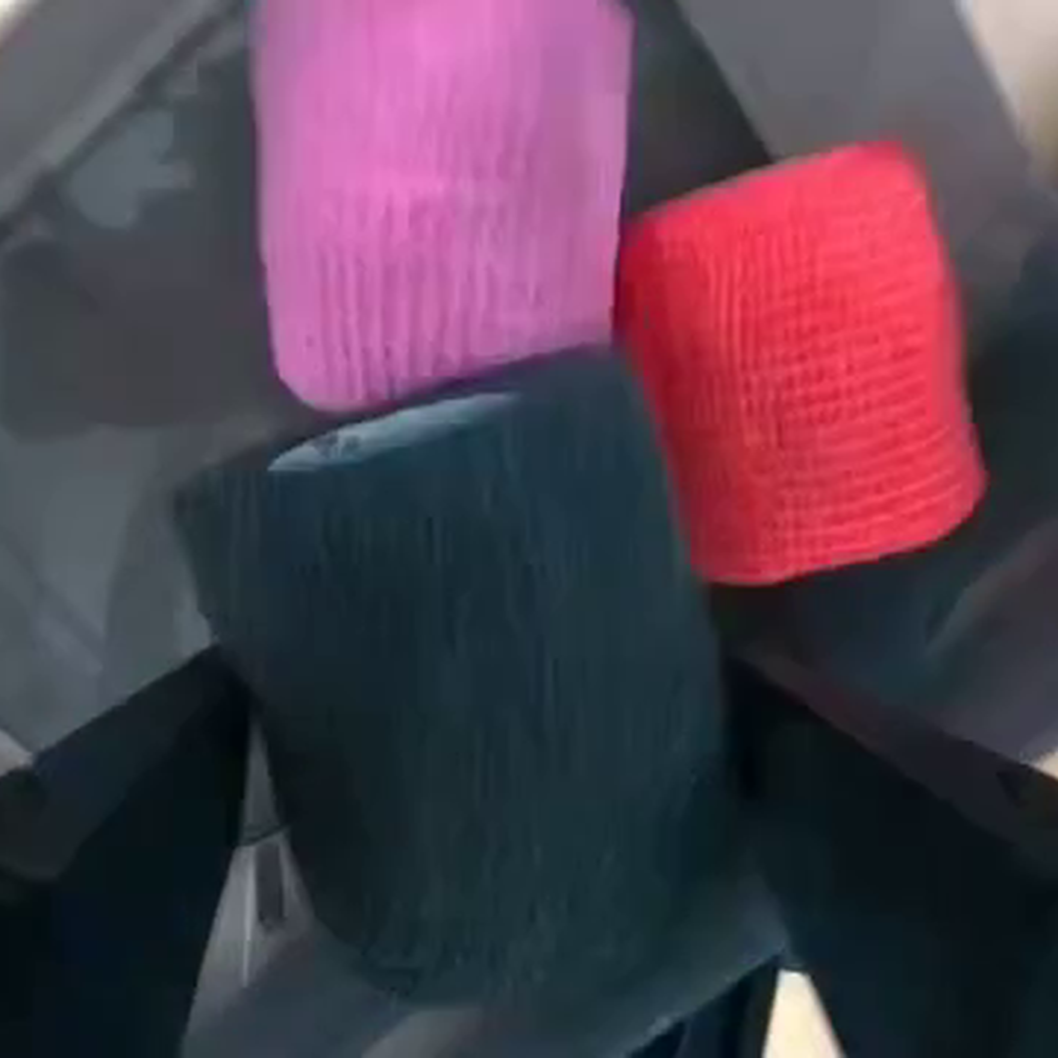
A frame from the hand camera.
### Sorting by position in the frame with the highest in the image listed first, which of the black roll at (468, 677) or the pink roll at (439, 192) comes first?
the pink roll

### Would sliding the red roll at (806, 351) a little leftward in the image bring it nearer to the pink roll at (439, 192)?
yes

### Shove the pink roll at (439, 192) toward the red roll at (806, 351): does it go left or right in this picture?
right

